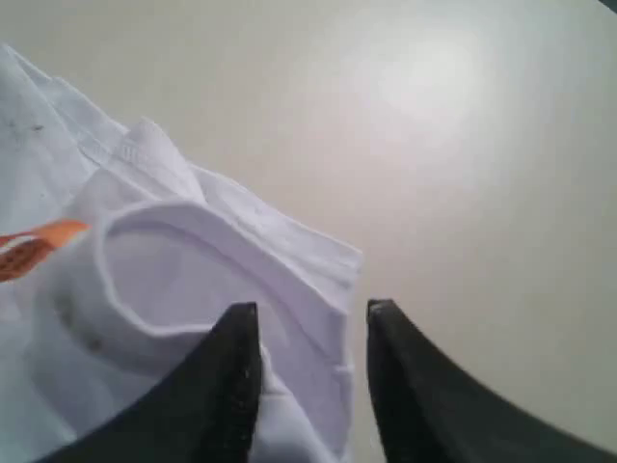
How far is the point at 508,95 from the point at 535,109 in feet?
0.084

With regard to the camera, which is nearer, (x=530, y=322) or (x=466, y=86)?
(x=530, y=322)

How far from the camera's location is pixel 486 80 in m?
0.388

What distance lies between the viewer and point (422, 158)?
0.324 metres

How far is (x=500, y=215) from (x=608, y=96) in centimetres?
20.9

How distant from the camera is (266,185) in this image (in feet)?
0.899

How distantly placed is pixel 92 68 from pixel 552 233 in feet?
1.028

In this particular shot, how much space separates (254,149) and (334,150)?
0.053m

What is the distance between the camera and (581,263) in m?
0.327

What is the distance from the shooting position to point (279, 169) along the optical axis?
28.2cm

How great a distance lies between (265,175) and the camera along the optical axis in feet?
0.908

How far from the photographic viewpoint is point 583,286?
31.7cm

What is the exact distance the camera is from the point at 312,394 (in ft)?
0.761

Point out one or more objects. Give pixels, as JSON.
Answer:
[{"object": "ribbed collar", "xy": [174, 217]}]

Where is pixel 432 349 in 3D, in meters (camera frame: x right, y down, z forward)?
(0.024, 0.026, 0.090)

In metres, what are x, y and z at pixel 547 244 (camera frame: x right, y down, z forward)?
(0.163, 0.023, 0.324)

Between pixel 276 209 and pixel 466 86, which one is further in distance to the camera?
pixel 466 86

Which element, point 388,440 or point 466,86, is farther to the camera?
point 466,86
